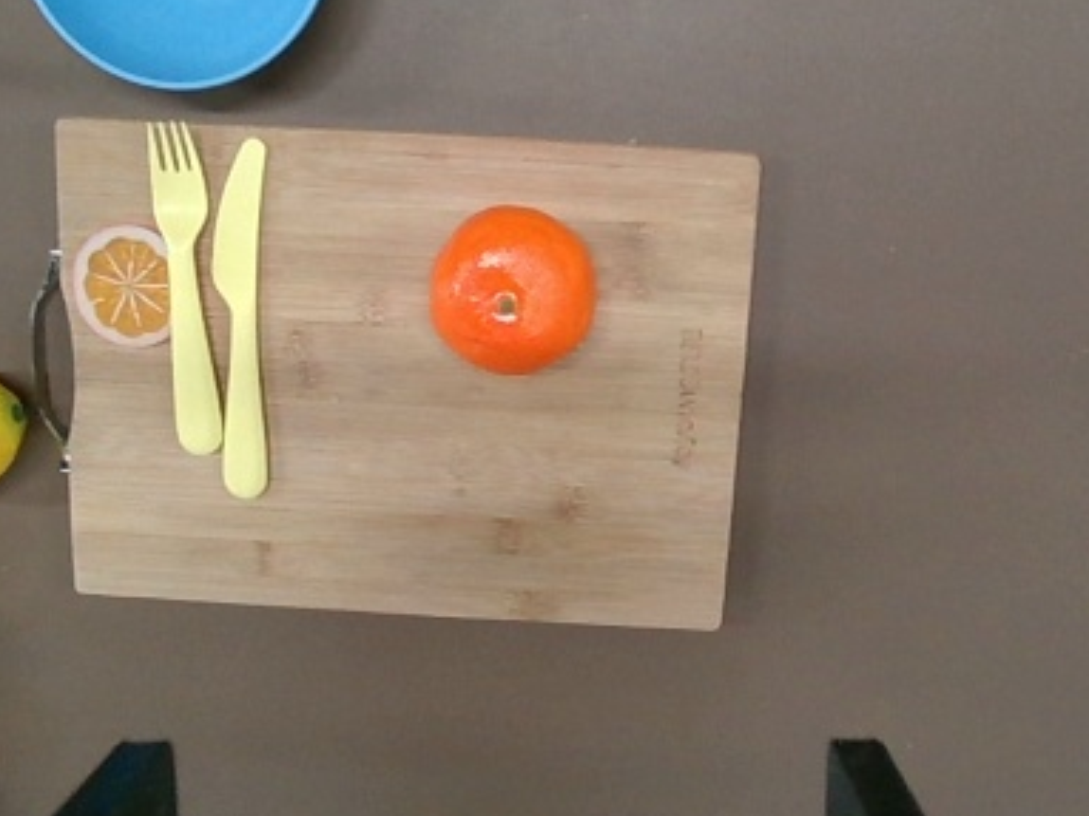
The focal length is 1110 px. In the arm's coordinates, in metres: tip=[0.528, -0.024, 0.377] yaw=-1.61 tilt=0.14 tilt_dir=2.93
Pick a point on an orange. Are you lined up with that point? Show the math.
Orange: at (513, 288)
Going straight down, the gripper lands at: (569, 324)
Offset right in the image ≈ -0.024 m
Offset up in the image ≈ 0.017 m
Image right, in the arm's axes = (cos(yaw), sin(yaw)) = (cos(-1.61), sin(-1.61)) = (-0.039, -0.999)
Image up, in the arm's axes = (-sin(yaw), cos(yaw)) = (0.999, -0.039)
Move = offset right × image right + offset up × image up = -0.024 × (-0.039, -0.999) + 0.017 × (0.999, -0.039) = (0.018, 0.023) m
New position = tip + move = (0.528, -0.024) + (0.018, 0.023) = (0.546, -0.001) m
Distance to move = √(0.018² + 0.023²) = 0.029 m
Lined up (within 0.02 m)? 0.029 ≥ 0.02, so no
